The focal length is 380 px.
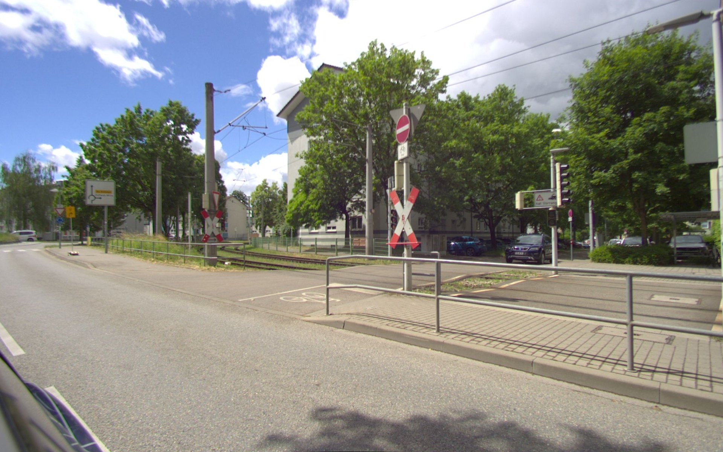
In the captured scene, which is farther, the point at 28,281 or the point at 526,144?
the point at 526,144

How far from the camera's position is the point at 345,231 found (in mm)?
35326

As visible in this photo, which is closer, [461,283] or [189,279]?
[461,283]

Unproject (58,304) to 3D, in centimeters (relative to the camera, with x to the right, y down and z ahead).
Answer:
(-613, 160, 776)

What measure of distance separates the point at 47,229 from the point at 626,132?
9098 centimetres

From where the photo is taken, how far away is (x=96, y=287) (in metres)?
10.2

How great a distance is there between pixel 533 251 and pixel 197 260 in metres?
16.0

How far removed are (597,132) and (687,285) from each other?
36.0ft

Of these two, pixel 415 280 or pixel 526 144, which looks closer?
pixel 415 280

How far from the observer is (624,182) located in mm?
17051

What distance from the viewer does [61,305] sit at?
7677 millimetres

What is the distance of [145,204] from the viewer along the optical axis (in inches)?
1634

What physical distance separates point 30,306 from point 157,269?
22.3ft

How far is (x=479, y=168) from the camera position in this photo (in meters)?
24.7

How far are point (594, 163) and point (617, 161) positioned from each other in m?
0.92

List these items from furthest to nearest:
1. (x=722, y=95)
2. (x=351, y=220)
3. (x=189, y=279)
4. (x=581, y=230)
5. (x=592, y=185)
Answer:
(x=581, y=230), (x=351, y=220), (x=592, y=185), (x=189, y=279), (x=722, y=95)

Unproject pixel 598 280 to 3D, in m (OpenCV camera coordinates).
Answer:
(7.09, 1.57, 10.98)

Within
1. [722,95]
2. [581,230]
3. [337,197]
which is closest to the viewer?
[722,95]

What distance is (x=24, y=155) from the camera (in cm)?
6896

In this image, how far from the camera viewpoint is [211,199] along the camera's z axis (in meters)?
63.2

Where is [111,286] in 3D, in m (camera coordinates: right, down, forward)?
(-6.75, 1.65, 10.37)

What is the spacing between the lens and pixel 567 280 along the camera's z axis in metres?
10.8

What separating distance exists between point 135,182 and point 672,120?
42295mm
